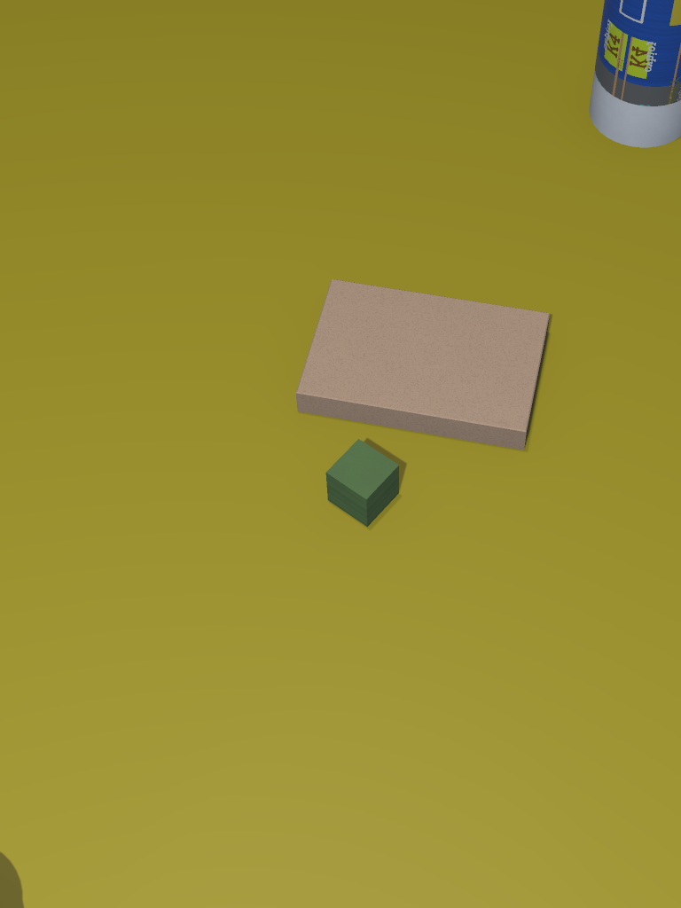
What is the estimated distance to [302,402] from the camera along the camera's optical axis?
937 millimetres

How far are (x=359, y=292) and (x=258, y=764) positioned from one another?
331mm

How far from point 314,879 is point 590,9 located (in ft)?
2.401

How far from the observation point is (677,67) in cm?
101.4

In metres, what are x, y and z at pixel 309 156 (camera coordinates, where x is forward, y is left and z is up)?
(1.080, 0.023, 0.221)

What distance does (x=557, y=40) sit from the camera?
1144mm

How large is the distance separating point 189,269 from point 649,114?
34.9cm

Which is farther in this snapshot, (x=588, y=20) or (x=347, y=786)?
(x=588, y=20)

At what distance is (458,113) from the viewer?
3.613 feet

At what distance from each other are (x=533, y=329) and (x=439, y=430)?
3.75 inches

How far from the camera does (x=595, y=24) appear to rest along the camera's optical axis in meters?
1.153

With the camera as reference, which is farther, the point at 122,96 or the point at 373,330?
the point at 122,96

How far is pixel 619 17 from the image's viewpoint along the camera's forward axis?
3.268ft

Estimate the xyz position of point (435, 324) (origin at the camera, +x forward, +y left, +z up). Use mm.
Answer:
(958, -63, 86)

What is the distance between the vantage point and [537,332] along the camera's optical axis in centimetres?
95.2

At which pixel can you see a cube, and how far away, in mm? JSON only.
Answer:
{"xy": [363, 482], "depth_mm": 878}

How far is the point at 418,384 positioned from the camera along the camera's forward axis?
931 millimetres

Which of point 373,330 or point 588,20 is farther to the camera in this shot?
point 588,20
